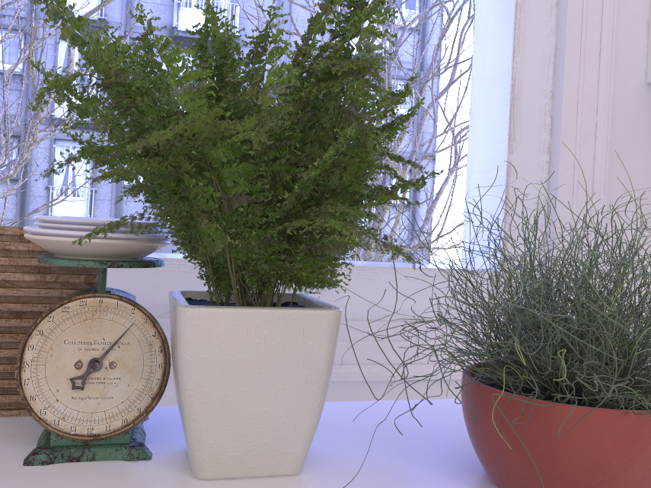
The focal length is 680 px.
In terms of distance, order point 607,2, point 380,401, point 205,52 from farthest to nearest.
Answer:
point 607,2, point 380,401, point 205,52

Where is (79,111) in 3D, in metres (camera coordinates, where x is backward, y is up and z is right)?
(-0.66, 0.13, -0.24)

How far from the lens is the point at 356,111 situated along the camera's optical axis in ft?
2.23

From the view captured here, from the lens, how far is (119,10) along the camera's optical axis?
4330mm

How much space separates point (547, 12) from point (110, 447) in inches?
48.7

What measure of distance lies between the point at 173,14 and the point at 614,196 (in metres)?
3.66

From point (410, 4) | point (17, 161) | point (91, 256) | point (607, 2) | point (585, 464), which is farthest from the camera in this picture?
point (410, 4)

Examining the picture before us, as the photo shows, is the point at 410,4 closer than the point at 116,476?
No

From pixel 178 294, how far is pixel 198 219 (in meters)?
0.14

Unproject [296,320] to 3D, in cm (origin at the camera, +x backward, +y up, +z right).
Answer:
(-66, -7, -3)

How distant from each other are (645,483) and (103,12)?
4409 millimetres

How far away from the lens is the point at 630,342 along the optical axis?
64 cm

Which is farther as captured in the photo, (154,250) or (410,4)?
(410,4)

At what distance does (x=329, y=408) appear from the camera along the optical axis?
0.97 meters

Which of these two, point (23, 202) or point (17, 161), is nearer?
point (17, 161)

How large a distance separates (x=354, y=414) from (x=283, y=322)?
0.33 m

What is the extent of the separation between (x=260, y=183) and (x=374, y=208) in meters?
4.25

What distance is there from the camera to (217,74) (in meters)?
0.64

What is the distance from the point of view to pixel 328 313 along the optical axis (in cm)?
67

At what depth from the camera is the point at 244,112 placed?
609mm

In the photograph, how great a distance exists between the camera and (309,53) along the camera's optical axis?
0.64 m

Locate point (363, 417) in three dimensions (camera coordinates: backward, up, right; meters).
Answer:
(-0.93, -0.24, 0.05)

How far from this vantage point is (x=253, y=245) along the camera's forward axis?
669 mm
